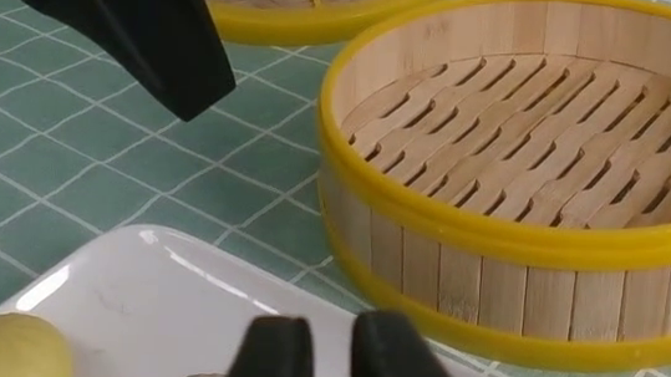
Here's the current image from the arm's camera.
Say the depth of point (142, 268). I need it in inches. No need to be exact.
~20 in
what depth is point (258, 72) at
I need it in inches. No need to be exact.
~27 in
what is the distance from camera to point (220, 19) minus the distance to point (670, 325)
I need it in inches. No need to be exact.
~10 in
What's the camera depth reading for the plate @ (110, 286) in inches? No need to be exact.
~20 in
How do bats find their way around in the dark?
Most bats make high-pitched calls and listen for the echoes that bounce back.
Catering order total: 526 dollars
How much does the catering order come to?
526 dollars
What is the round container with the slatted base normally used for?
steaming food
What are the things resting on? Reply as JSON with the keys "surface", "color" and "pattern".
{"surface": "tablecloth or covered tabletop", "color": "green", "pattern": "white grid lines"}
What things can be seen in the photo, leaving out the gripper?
bamboo steamer, white plate, yellow object, part of another yellow-rimmed item, black object
